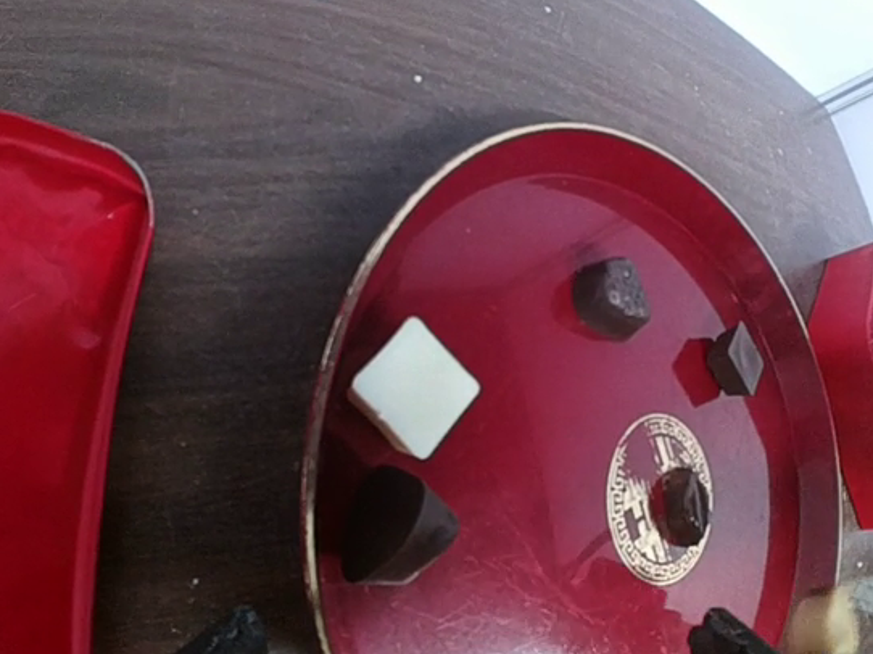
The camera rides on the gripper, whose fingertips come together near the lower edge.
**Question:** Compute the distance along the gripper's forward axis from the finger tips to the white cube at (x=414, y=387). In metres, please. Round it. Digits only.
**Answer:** 0.06

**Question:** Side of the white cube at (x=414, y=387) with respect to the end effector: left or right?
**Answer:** left

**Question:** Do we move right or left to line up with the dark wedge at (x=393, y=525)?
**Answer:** left

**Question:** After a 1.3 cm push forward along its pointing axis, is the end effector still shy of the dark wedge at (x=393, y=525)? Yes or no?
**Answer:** yes

